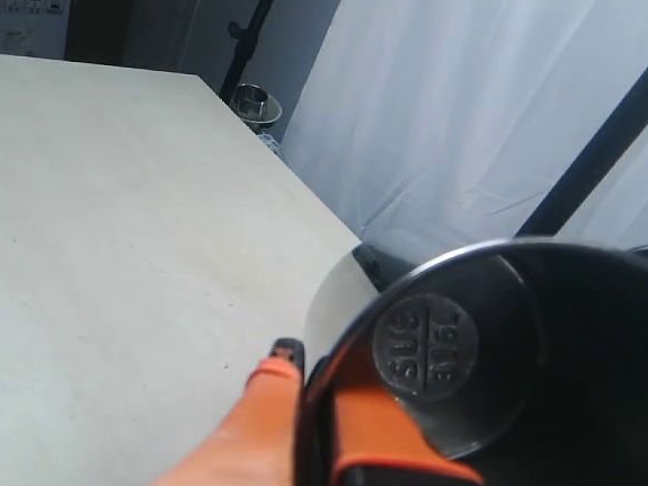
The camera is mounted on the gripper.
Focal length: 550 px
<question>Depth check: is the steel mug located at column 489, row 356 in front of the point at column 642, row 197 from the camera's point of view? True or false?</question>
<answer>true</answer>
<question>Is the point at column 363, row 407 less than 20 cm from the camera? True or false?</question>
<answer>true</answer>
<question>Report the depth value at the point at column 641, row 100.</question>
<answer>21.2 cm</answer>
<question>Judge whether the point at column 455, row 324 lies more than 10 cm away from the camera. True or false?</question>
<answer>true</answer>
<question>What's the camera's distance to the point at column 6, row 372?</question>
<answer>35.1 cm</answer>
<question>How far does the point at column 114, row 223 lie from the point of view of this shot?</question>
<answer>50.2 cm</answer>
